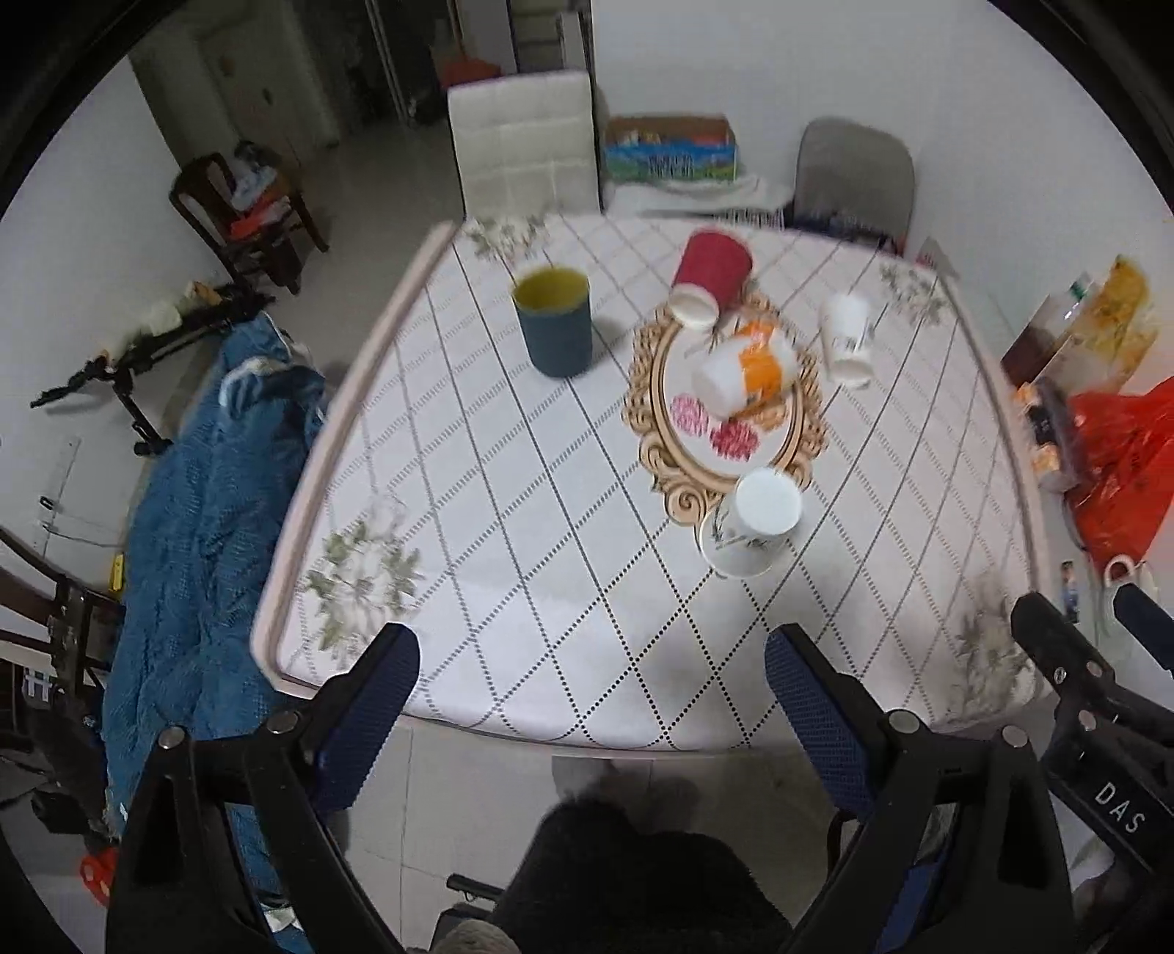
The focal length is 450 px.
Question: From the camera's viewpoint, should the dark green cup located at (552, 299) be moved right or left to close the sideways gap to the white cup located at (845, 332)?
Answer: right

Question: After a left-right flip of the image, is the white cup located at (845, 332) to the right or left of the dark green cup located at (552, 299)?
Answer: left

